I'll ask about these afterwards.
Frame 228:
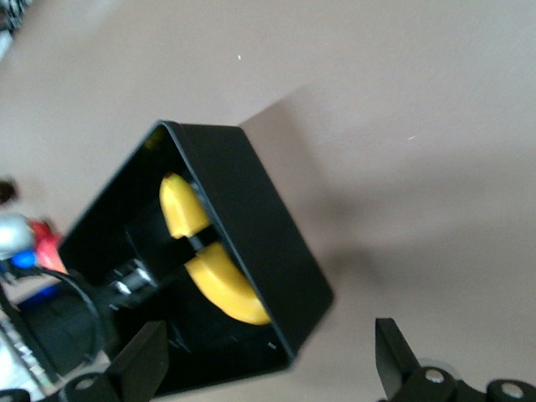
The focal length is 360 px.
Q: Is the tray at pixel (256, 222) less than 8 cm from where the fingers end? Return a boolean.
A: false
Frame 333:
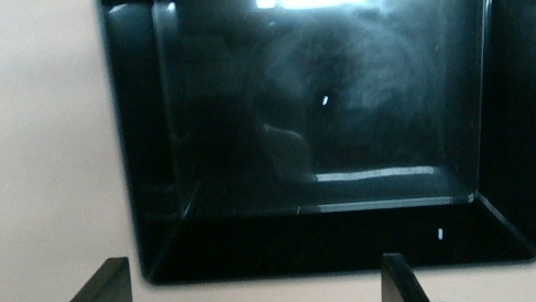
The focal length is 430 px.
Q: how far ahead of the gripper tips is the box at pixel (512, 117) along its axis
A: around 19.2 cm
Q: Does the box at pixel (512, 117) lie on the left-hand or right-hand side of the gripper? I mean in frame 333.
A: right
